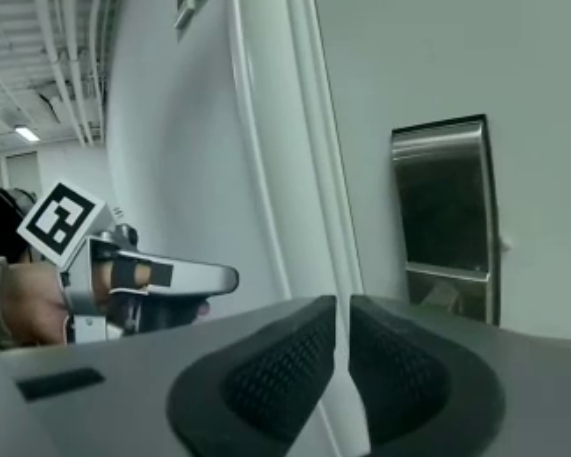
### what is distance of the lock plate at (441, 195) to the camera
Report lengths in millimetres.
149 millimetres

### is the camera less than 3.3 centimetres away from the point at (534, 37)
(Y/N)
N

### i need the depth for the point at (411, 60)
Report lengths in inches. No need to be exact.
6 inches

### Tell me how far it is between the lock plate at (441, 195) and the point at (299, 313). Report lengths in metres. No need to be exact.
0.12 metres

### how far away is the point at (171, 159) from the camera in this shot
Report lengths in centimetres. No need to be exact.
66 centimetres

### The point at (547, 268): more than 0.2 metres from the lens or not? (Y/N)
N

